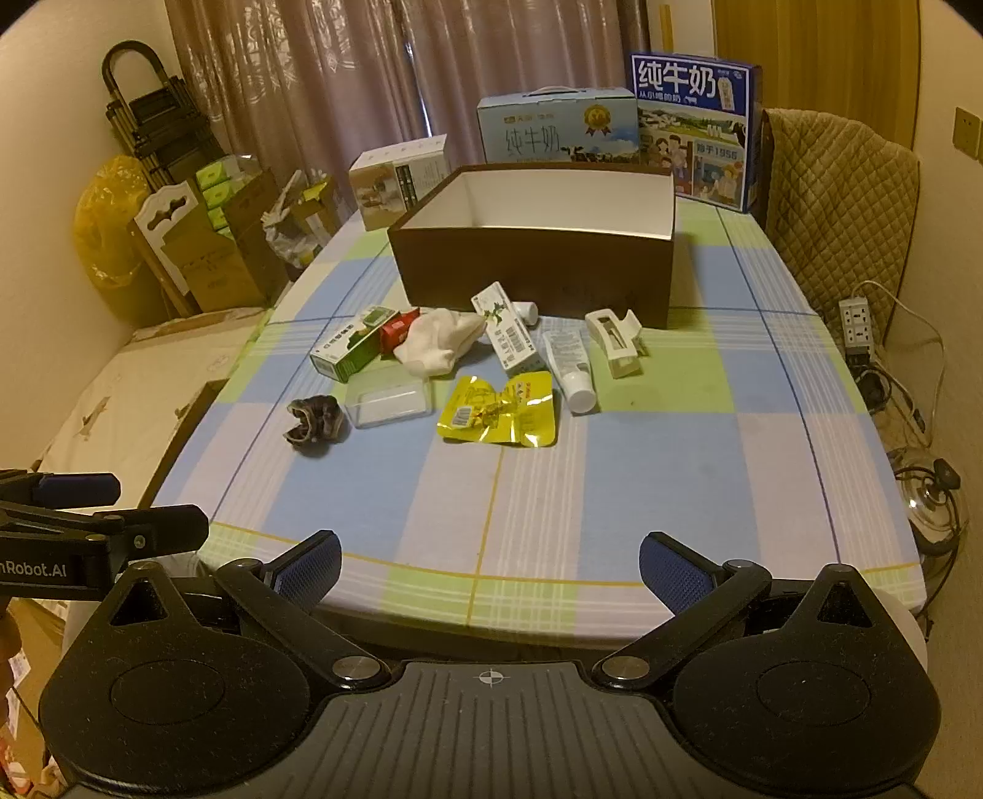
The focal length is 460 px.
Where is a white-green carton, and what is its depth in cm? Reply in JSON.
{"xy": [507, 335], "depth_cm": 47.6}
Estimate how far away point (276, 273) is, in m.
1.370
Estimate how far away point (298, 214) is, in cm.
121.5
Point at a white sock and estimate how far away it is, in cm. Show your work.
Location: (436, 341)
Endpoints: (410, 374), (460, 312)
Size in pixels = √((460 − 410)² + (374 − 312)²) = 80 px
Real size ≈ 8.5 cm
Depth = focal length × real size / size in pixels = 460 × 8.5 / 80 = 48.9 cm
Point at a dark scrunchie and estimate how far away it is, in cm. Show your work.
Location: (313, 418)
Endpoints: (310, 397), (317, 444)
Size in pixels = √((317 − 310)² + (444 − 397)²) = 48 px
Real size ≈ 5.0 cm
Depth = focal length × real size / size in pixels = 460 × 5.0 / 48 = 47.9 cm
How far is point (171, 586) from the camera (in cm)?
6.7
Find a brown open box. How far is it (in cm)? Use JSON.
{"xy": [534, 270], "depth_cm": 49.9}
